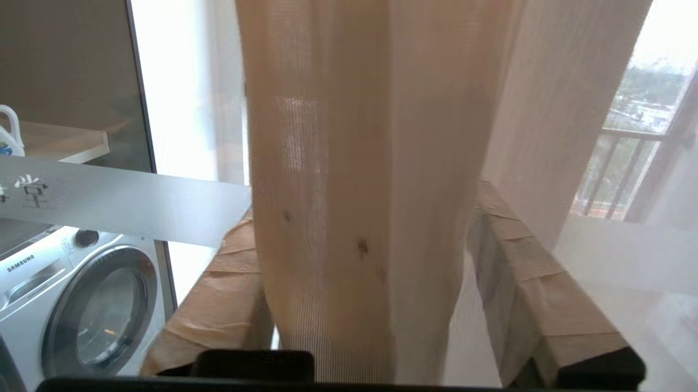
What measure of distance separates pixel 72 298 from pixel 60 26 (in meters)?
0.900

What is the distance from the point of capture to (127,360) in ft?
4.342

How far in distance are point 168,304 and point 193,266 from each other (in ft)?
0.812

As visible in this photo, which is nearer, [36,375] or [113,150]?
[36,375]

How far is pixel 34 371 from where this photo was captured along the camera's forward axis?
3.170 ft

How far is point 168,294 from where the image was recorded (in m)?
1.587

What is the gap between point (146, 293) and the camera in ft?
4.551

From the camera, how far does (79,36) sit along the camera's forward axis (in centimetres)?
116.2

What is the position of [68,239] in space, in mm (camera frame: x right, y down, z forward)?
(-847, 107, 1028)

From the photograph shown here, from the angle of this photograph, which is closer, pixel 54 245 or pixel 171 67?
pixel 54 245

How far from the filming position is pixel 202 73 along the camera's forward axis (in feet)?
5.318

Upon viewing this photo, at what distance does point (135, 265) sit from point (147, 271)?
8.7 centimetres

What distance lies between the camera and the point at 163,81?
136.4 centimetres

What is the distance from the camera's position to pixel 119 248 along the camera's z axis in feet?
3.947

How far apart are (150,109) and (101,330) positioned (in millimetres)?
806

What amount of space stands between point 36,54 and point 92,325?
950 millimetres

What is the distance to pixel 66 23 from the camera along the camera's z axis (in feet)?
3.767

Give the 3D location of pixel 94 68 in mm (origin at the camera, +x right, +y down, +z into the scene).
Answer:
(-905, -474, 1204)

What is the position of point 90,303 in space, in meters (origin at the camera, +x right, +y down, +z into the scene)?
(-0.837, 0.319, 1.106)

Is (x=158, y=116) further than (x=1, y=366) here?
Yes

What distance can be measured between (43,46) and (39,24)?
6.7 centimetres
